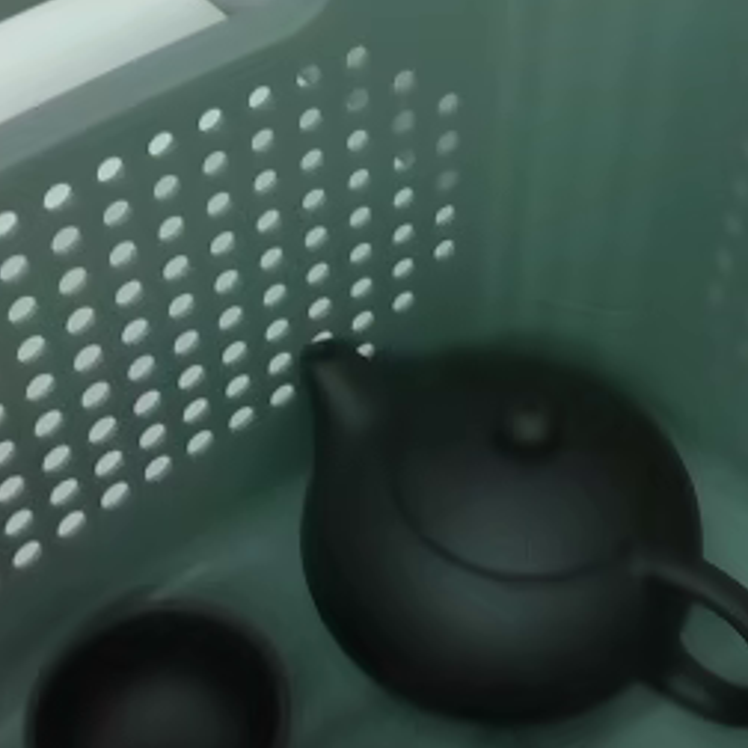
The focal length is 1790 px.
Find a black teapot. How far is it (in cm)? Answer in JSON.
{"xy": [503, 544], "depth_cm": 34.1}
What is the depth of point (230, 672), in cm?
35.7
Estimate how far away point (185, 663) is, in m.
0.358
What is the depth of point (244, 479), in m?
0.386
